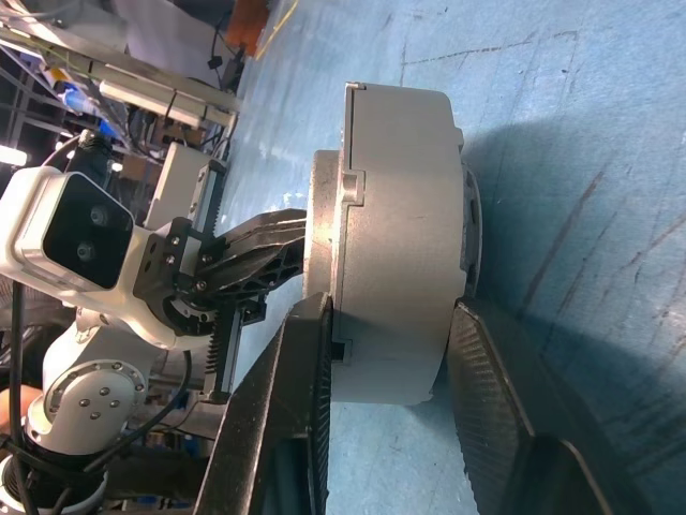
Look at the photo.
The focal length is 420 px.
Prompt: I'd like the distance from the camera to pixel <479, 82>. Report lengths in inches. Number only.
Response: 6.0

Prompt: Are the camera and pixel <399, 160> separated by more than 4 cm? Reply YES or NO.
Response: YES

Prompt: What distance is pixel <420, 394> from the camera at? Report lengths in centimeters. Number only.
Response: 10.2

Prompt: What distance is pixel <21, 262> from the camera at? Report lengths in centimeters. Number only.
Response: 17.1

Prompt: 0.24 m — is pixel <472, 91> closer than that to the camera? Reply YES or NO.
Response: YES

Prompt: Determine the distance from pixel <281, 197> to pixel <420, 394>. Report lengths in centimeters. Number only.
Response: 29.8

